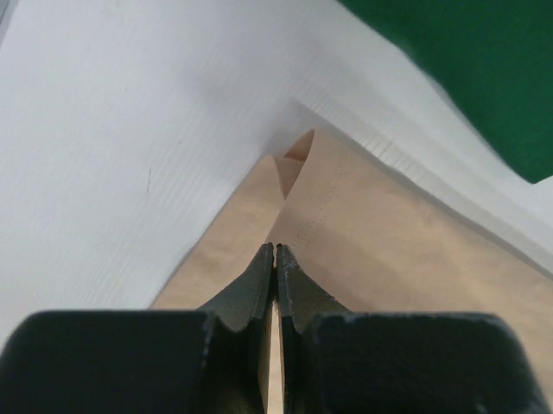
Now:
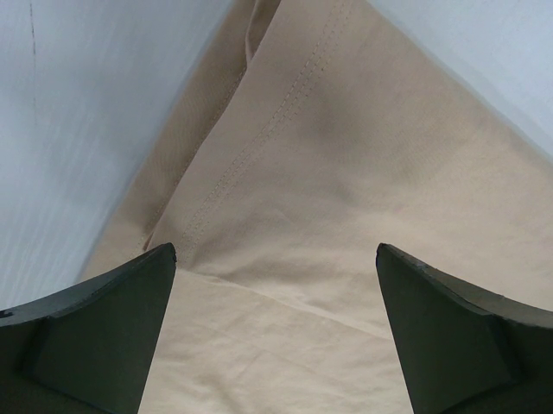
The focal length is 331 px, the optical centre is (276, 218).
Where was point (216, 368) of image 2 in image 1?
hidden
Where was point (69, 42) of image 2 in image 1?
[166, 185]
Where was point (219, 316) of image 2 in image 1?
hidden
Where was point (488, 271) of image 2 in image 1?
hidden
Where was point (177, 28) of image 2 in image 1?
[225, 182]
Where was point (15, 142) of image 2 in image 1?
[128, 231]
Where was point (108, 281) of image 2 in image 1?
on the gripper
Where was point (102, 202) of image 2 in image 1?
[169, 269]
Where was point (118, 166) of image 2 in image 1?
[182, 251]
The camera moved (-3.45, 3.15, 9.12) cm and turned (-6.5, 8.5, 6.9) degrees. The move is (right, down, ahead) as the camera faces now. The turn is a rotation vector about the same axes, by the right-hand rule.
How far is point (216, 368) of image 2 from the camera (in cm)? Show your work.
Match in image 1: hidden, so can't triangulate
Estimated depth: about 22.0 cm
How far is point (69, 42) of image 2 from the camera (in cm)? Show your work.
Match in image 1: (166, 185)
Lens distortion: too large to triangulate
Estimated depth: about 12.5 cm
